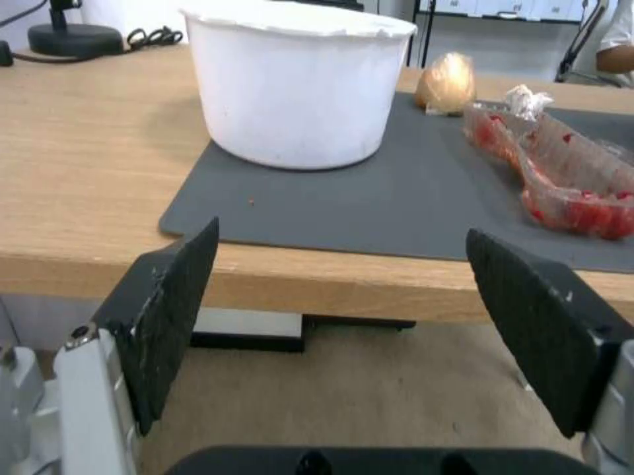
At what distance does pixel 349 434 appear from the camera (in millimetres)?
1013

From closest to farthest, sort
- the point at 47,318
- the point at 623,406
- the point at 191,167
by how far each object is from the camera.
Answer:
the point at 623,406 → the point at 191,167 → the point at 47,318

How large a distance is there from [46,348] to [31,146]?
1.14 metres

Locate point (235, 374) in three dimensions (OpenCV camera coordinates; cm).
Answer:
(-28.1, 35.7, 112.4)

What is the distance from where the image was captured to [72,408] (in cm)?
6.2

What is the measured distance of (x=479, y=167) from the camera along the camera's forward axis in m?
0.32

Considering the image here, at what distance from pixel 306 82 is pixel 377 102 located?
7.2cm

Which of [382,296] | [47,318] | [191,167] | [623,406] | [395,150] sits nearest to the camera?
[623,406]

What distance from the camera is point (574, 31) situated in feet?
9.11

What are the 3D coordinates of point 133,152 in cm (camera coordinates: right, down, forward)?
(-16.4, -5.9, 28.9)

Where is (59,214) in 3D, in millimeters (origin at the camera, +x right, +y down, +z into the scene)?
(-170, -12, 211)

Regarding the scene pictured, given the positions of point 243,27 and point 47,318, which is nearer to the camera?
point 243,27

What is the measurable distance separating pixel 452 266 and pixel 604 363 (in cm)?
13.5

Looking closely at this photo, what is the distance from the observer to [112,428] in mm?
60

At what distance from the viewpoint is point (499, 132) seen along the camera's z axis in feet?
1.03

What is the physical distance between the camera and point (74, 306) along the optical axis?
105.7 cm

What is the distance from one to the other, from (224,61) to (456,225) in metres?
0.20

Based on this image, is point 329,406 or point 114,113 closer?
point 114,113

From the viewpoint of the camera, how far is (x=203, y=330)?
1181mm

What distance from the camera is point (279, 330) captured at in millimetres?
1166

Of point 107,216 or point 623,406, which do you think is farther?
point 107,216

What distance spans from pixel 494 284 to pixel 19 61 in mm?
661

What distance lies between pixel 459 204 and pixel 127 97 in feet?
1.30
